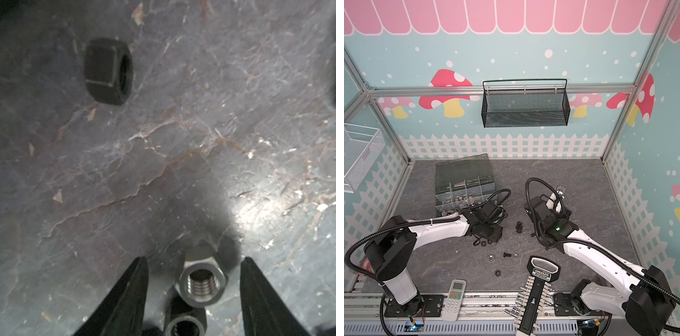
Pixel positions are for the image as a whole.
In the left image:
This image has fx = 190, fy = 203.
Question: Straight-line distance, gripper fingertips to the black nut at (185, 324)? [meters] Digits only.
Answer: 0.033

